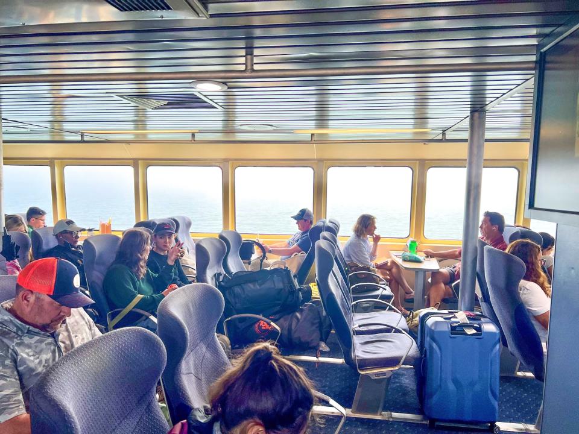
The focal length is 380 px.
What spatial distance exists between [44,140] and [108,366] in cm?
690

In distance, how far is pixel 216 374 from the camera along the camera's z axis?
1946 millimetres

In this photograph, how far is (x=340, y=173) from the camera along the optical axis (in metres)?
6.56

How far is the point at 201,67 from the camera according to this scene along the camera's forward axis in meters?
2.57

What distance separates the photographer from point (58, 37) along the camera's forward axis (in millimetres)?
2016

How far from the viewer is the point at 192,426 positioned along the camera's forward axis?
1174 millimetres

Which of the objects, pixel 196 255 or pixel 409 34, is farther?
pixel 196 255

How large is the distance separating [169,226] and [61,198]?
4794 millimetres

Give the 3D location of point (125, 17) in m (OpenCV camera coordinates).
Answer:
(-0.69, -0.84, 1.59)

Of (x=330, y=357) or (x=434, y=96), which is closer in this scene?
(x=434, y=96)

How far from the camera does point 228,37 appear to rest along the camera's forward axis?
198 centimetres

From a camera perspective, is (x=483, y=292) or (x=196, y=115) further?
(x=196, y=115)

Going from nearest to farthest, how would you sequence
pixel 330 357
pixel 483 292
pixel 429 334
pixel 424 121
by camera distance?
pixel 429 334, pixel 483 292, pixel 330 357, pixel 424 121

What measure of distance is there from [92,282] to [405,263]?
3449 mm

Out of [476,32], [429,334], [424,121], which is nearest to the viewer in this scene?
[476,32]

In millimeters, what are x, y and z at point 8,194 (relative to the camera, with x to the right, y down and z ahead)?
(-5764, -463, 7750)

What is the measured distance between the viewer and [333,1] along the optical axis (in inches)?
60.2

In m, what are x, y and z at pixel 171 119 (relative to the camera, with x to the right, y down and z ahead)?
(-1.42, -1.17, 4.55)

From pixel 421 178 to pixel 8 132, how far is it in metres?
6.59

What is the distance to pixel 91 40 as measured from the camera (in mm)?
2047

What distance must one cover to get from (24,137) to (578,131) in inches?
298

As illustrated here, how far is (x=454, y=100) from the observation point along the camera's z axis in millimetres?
3242

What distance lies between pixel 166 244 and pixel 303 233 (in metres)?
2.38
